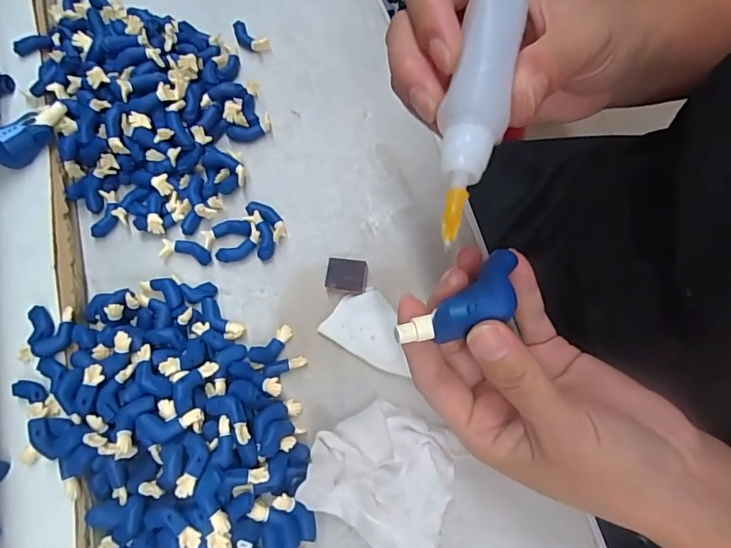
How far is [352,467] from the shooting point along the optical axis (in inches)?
9.48

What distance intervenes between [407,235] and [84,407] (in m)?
0.188

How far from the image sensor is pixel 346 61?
32.2 centimetres

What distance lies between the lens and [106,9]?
332 mm

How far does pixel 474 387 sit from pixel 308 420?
90mm

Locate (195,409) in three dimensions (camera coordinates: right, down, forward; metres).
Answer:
(-0.081, 0.065, 0.229)

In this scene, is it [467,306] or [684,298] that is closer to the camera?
[467,306]

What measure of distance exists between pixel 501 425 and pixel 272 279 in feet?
0.477

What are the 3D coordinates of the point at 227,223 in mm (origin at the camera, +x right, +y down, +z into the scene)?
(-81, -30, 283)

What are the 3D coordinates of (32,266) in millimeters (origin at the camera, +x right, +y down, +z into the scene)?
(-185, -4, 261)

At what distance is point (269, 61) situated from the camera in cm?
32.5

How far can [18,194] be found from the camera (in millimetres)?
275

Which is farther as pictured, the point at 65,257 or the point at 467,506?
the point at 65,257

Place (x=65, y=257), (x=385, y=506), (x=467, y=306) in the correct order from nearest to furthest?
(x=467, y=306), (x=385, y=506), (x=65, y=257)

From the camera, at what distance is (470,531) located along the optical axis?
23.5cm

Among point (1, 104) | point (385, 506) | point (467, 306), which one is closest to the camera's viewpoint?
point (467, 306)

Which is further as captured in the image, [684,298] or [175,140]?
[175,140]

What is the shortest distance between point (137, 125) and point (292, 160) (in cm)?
9.1

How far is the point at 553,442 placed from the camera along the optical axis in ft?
0.588

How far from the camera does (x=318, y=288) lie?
0.275 m

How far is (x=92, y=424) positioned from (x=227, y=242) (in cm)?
11.8

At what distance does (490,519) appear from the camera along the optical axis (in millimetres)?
237

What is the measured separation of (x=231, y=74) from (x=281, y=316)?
169mm
